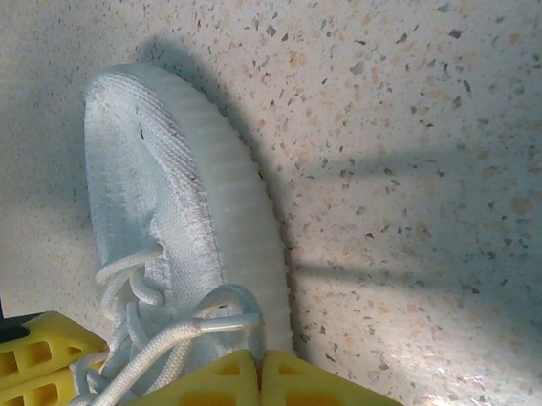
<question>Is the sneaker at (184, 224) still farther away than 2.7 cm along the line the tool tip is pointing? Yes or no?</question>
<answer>Yes</answer>
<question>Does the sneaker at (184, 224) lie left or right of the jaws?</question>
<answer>Hmm, left.</answer>
